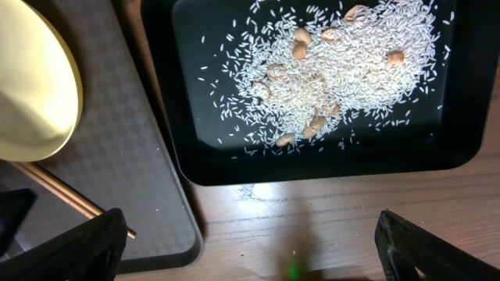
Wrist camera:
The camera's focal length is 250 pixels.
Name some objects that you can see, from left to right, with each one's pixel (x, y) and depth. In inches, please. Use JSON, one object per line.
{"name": "yellow bowl", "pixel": [41, 93], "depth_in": 11.0}
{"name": "wooden chopstick", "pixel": [62, 190], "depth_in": 12.8}
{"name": "gray baking tray", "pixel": [117, 155], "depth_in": 11.8}
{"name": "brown nut", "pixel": [261, 89], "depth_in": 10.0}
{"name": "brown nut", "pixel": [284, 140], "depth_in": 10.7}
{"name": "brown nut", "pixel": [299, 51], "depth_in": 9.3}
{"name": "brown nut", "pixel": [301, 34], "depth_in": 9.1}
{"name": "brown nut", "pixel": [308, 133], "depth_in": 10.4}
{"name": "brown nut", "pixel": [318, 123], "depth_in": 10.2}
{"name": "brown nut", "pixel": [330, 35], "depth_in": 9.0}
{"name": "brown nut", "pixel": [356, 13], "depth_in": 8.7}
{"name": "brown nut", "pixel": [395, 58], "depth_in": 9.0}
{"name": "black rectangular tray", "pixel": [446, 128], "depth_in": 9.7}

